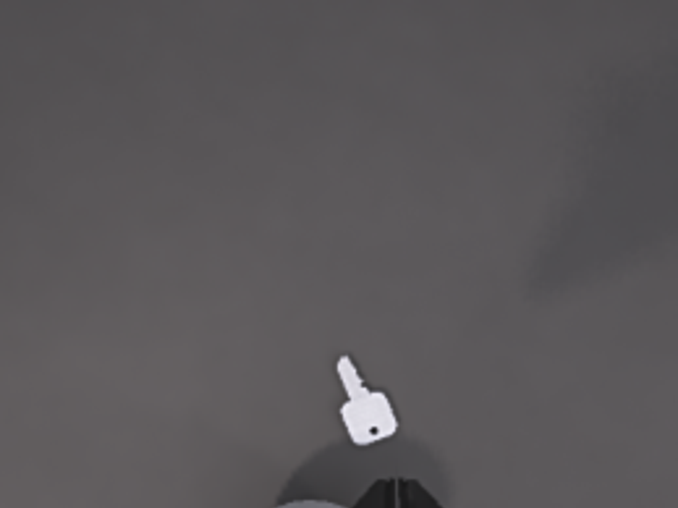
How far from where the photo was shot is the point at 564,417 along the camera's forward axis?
0.247 m

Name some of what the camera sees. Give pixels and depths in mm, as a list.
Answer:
- key [365,407]: 248 mm

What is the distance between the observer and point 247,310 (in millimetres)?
252

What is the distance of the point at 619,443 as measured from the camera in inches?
9.68

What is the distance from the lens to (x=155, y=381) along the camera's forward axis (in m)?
0.255

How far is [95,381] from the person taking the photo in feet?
0.842

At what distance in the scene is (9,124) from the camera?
9.99 inches

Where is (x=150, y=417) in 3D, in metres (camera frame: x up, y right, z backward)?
(-0.071, -0.080, -0.256)

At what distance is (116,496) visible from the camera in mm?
258

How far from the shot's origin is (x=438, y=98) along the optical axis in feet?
0.802
